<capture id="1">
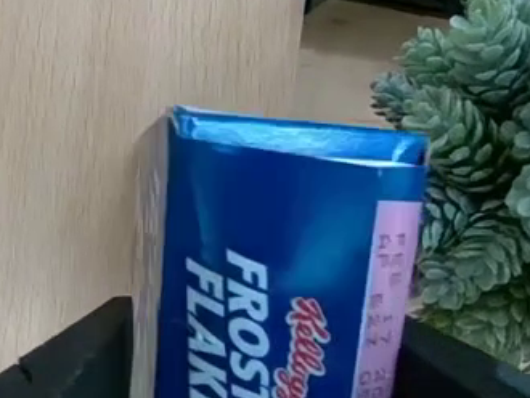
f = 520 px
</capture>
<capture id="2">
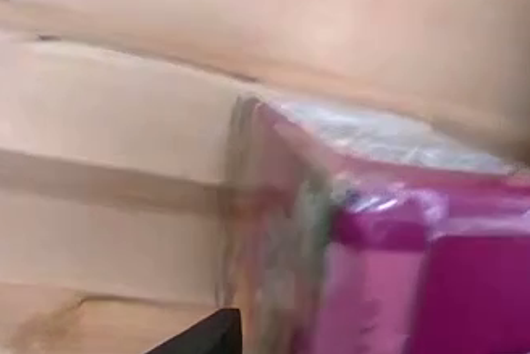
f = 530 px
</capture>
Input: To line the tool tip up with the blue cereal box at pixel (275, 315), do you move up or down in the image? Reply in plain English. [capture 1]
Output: Up from the camera's view.
